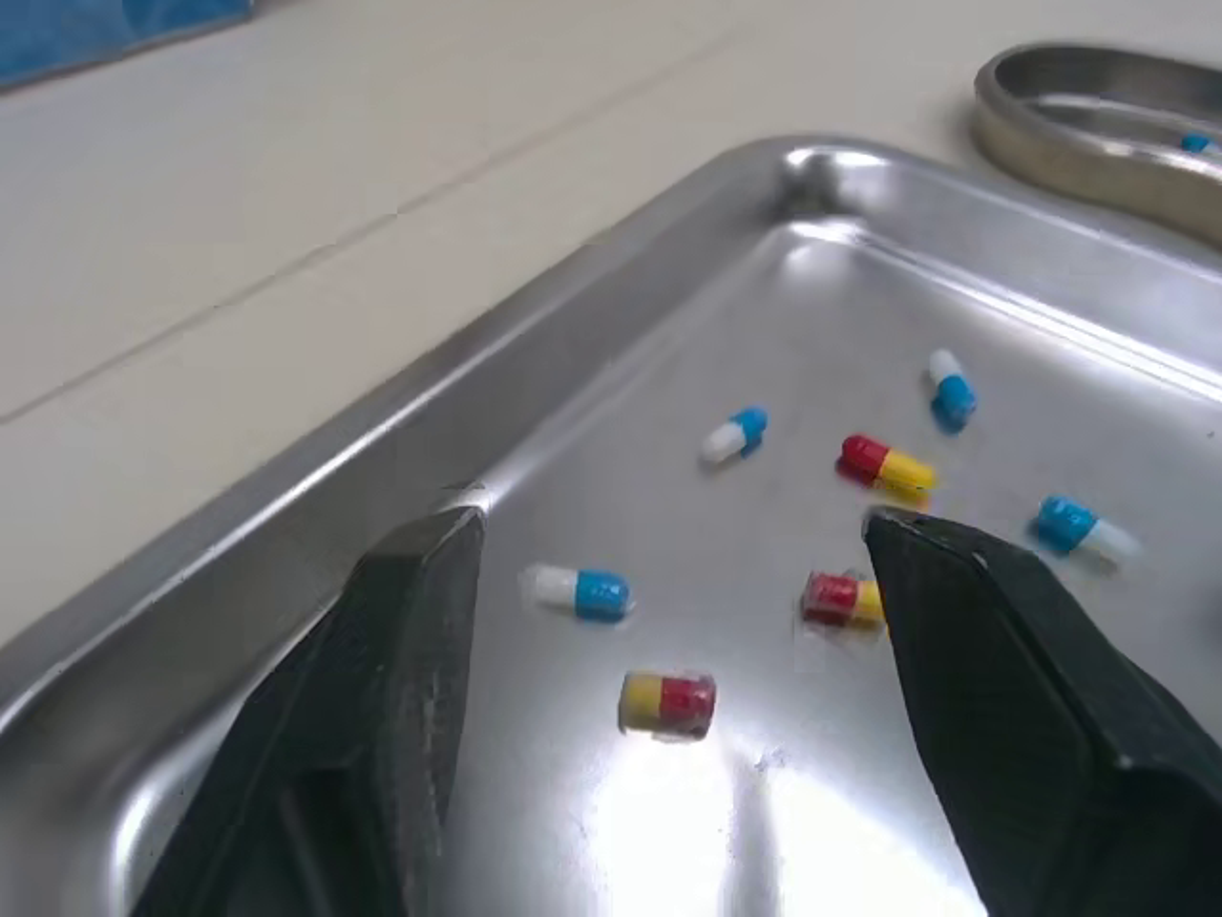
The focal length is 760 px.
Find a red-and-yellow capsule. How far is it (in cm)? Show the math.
Location: (867, 459)
Endpoints: (842, 449), (931, 488)
Size in pixels = sqrt((931 - 842)**2 + (488 - 449)**2) = 97 px
Real size ~ 2.2 cm
Distance = focal length * real size / size in pixels = 760 * 2.2 / 97 = 17.2 cm
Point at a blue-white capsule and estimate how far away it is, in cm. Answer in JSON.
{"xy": [951, 392], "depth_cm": 19.4}
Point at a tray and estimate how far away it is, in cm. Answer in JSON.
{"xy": [795, 277], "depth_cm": 23.3}
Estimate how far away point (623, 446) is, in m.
0.183
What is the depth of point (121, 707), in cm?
12.4
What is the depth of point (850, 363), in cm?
20.7
